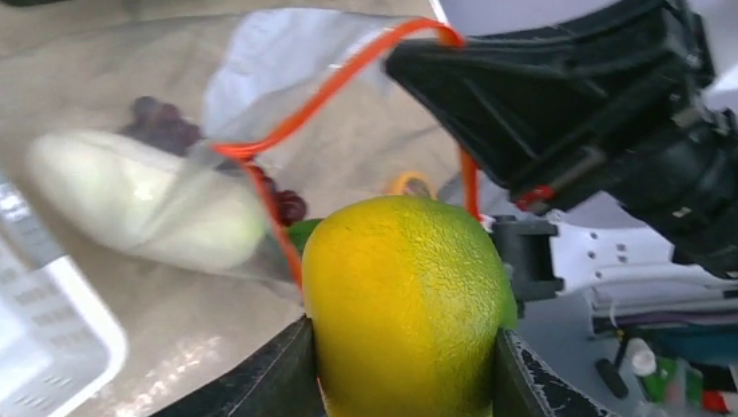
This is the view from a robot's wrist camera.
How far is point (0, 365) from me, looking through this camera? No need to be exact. 14 inches
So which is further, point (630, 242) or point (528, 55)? point (630, 242)
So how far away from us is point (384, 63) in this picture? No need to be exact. 10 inches
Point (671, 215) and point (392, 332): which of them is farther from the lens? point (671, 215)
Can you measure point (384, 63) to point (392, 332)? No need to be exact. 6 inches
